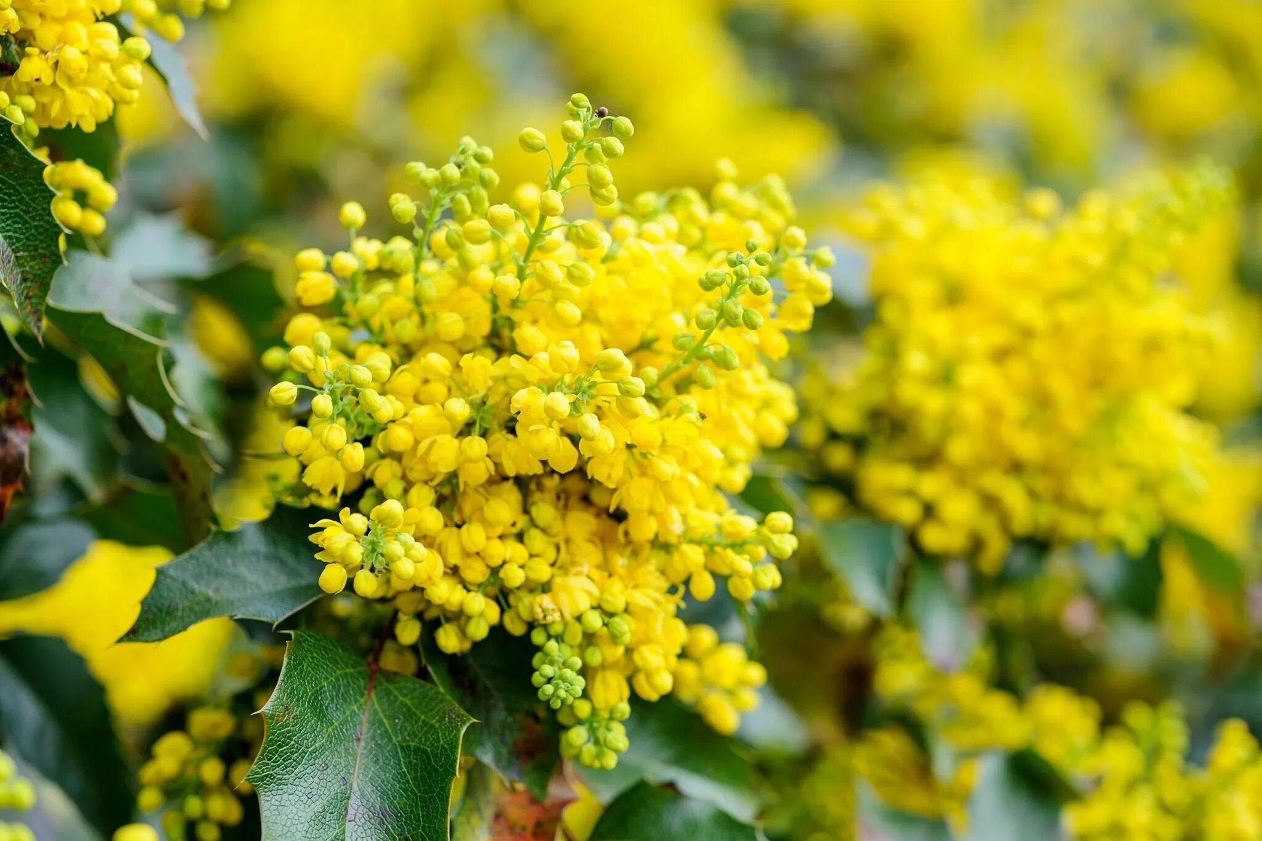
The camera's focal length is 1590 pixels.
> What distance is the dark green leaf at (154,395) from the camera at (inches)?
9.4 in
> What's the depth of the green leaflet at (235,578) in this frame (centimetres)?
22.3 cm
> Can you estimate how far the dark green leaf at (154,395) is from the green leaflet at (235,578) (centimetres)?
3.4 cm
